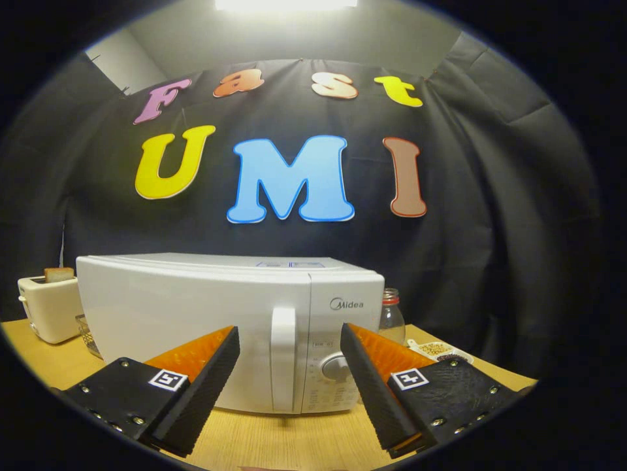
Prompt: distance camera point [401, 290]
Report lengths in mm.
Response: The camera is 592 millimetres from point [401, 290].

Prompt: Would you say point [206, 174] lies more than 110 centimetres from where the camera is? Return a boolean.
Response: False

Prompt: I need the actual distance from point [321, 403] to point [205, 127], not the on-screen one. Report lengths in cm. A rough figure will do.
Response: I'd say 87 centimetres.

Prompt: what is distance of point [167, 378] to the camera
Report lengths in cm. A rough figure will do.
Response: 5 centimetres or so.

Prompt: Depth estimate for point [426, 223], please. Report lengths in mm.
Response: Point [426, 223] sits about 614 millimetres away.

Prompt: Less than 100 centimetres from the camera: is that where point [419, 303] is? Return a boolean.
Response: True

